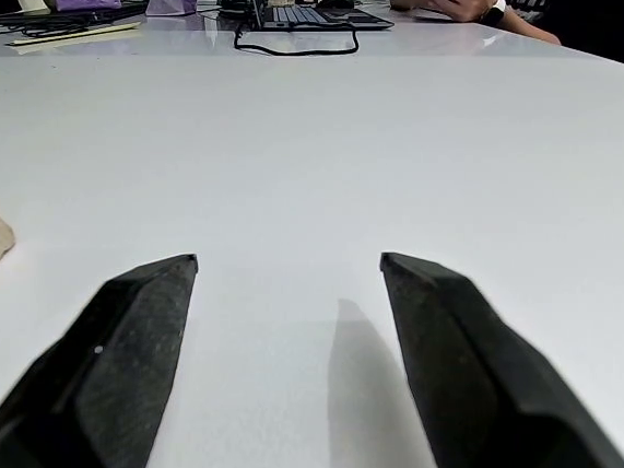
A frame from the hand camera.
The camera is separated from the spot at (351, 62) by 39.0 centimetres.
The camera is separated from the spot at (84, 280) by 12.5 centimetres.
The distance from the spot at (121, 316) to the spot at (145, 456) is 3.2 centimetres.
The camera sees the spot at (325, 420) at a depth of 8.8 centimetres.
Going straight from the spot at (84, 280) to the spot at (401, 257) covers 11.8 centimetres.
